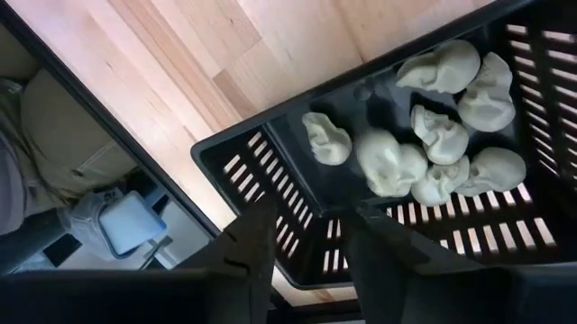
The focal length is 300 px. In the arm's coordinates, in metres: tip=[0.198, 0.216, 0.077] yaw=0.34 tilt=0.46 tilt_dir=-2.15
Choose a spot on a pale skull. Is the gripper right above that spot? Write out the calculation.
Pale skull: pixel (498, 171)
Where the gripper would land: (355, 118)
Gap right in the image ~ 0.074 m
Gap up in the image ~ -0.011 m
Image right, in the arm's axes = (cos(yaw), sin(yaw)) = (cos(0.34), sin(0.34)) = (0.943, 0.333)
Image up, in the arm's axes = (-sin(yaw), cos(yaw)) = (-0.333, 0.943)
Move = gap right * image right + gap up * image up = 0.074 * (0.943, 0.333) + (-0.011) * (-0.333, 0.943) = (0.073, 0.014) m
Goal = tip + move = (0.198, 0.216) + (0.073, 0.014) = (0.271, 0.230) m
Distance to move = sqrt(0.073**2 + 0.014**2) = 0.074 m
Lined up (within 0.02 m)? 0.074 >= 0.02, so no
